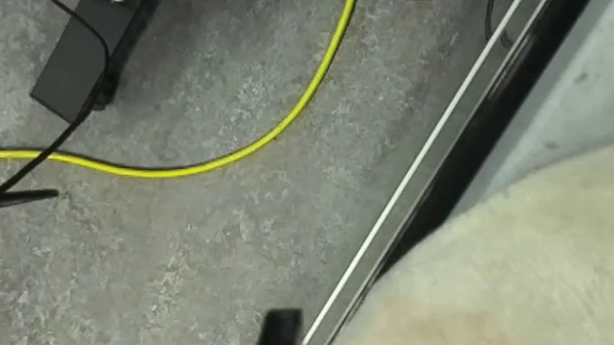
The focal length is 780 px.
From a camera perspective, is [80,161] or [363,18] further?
[80,161]

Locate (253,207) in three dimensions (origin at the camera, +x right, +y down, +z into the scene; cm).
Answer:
(-7.6, 5.2, 114.2)

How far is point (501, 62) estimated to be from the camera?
0.194 m

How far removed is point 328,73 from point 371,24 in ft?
0.284

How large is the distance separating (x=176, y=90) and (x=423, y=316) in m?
0.967

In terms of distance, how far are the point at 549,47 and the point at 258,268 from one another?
1.008 m

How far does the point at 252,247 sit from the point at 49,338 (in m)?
0.381

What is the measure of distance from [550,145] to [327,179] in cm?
93.8

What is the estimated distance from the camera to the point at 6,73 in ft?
3.817

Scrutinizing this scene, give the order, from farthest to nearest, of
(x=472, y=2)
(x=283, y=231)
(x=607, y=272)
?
1. (x=283, y=231)
2. (x=472, y=2)
3. (x=607, y=272)

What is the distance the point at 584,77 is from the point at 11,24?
3.604 ft

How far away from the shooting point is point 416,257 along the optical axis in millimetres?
184

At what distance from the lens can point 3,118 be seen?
3.880 ft

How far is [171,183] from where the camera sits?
1.158 meters

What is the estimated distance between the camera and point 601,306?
0.177 metres

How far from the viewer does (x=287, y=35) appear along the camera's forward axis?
106.8 cm

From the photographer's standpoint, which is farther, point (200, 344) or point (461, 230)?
point (200, 344)

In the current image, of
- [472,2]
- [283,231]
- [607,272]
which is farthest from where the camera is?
[283,231]

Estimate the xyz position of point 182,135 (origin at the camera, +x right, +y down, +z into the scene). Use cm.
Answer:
(-17.6, -5.2, 113.7)

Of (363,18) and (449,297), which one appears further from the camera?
(363,18)

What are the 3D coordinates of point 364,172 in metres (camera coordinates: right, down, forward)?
(0.082, 0.001, 1.097)

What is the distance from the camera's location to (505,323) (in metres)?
0.184

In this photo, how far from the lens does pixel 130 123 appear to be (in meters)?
1.148
